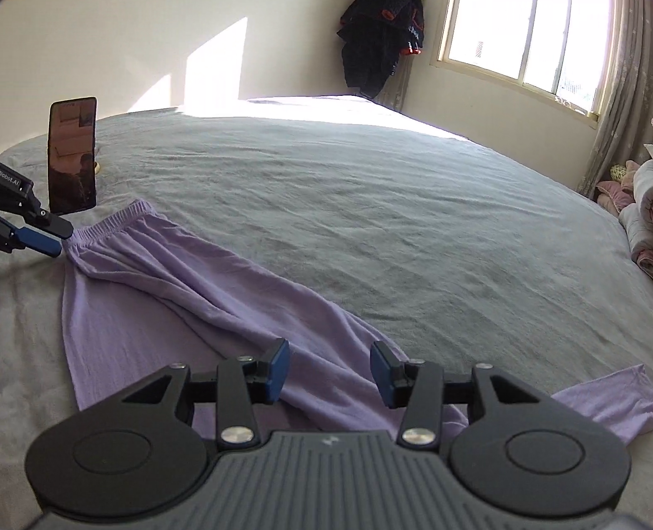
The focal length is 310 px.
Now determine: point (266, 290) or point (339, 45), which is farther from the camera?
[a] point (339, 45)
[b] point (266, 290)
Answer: a
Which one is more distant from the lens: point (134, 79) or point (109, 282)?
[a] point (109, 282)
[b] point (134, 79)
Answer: b
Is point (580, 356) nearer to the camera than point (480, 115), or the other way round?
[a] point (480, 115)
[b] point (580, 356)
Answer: b
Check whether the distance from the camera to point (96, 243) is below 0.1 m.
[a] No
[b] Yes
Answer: a
